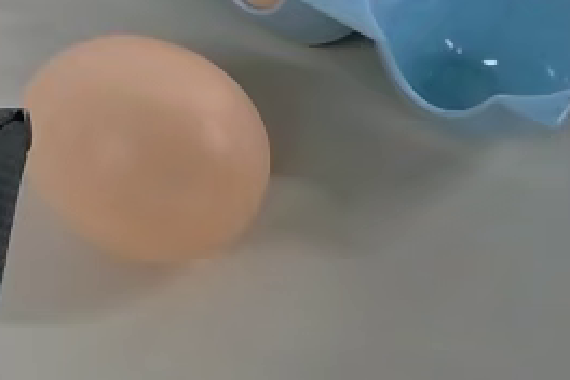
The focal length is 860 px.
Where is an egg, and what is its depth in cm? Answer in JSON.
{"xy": [150, 160], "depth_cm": 13.5}
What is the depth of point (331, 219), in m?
0.161
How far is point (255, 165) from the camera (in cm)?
14.3
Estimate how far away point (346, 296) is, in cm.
14.6
